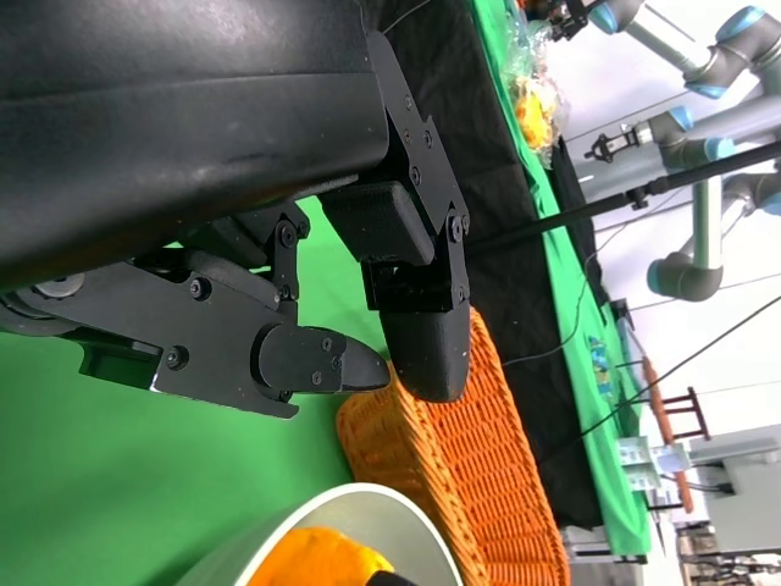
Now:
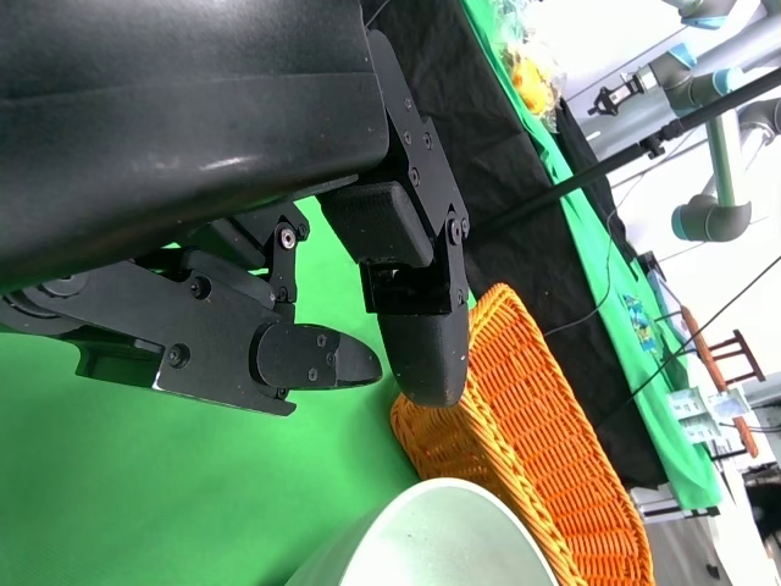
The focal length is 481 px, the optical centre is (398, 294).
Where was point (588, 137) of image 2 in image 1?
[581, 179]
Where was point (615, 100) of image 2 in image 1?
[611, 148]
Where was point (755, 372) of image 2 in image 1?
[702, 431]
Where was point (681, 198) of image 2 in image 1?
[659, 253]
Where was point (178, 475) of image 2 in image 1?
[108, 442]
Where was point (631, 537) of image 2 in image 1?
[554, 572]
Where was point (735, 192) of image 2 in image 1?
[710, 255]
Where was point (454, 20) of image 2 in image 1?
[468, 43]
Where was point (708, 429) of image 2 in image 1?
[649, 478]
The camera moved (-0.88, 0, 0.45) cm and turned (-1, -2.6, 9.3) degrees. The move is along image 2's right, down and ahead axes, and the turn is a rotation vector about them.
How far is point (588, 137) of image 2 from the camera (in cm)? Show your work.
In image 1: (581, 179)
Lens distortion: small
Corrected for the turn = (581, 179) rotated by (1, 2.6, -9.3) degrees = (585, 137)
Shift in x = 585 − 588 = -3 px, too small to triangulate
Estimated depth ≈ 145.8 cm
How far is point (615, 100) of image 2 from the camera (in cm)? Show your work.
In image 1: (611, 148)
Lens distortion: small
Corrected for the turn = (611, 148) rotated by (1, 2.6, -9.3) degrees = (611, 100)
Shift in x = 611 − 615 = -4 px, too small to triangulate
Estimated depth ≈ 125.7 cm
